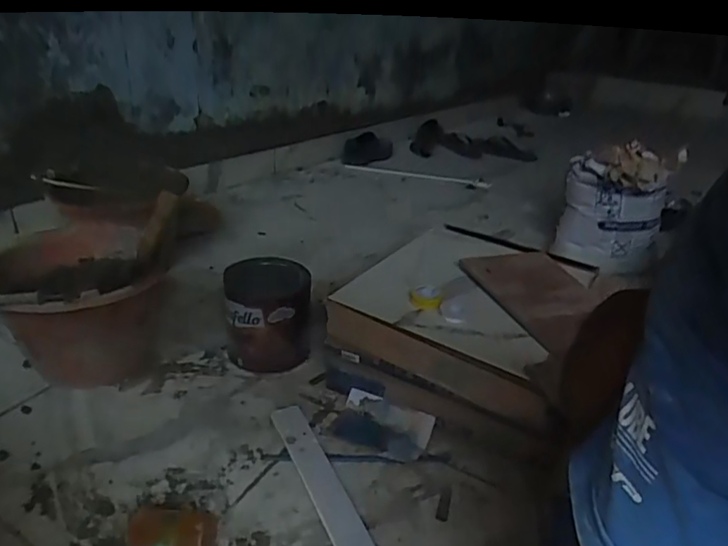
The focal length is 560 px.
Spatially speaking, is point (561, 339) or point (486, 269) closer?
point (561, 339)

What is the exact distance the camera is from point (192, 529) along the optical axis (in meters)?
0.63

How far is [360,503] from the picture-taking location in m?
0.76

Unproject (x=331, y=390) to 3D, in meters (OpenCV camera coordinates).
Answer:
(-0.054, 0.192, 0.909)

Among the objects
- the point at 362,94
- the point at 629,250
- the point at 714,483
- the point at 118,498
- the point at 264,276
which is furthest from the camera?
the point at 362,94

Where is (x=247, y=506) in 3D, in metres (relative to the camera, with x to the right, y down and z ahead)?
(-0.155, 0.312, 0.740)

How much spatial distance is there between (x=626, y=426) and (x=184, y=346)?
2.927 feet

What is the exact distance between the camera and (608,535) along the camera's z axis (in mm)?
264

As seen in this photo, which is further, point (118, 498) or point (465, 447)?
point (465, 447)

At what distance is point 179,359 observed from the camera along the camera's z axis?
1006 mm

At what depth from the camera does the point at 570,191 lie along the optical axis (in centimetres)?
132.2

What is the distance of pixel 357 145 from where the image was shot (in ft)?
6.98

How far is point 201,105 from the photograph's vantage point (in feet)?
6.13

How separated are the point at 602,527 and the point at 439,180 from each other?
71.15 inches

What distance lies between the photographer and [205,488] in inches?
30.12

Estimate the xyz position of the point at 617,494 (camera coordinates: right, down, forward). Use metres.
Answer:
(0.121, 0.106, 0.265)

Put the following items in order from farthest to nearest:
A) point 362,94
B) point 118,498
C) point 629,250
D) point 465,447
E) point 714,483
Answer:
point 362,94 > point 629,250 > point 465,447 > point 118,498 > point 714,483

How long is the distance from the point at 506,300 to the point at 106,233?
74.6cm

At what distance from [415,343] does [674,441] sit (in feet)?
2.10

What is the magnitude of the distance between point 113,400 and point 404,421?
47.8cm

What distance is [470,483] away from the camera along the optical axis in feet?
2.55

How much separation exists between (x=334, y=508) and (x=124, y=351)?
46.2 centimetres

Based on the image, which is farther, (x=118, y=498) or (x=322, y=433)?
(x=322, y=433)
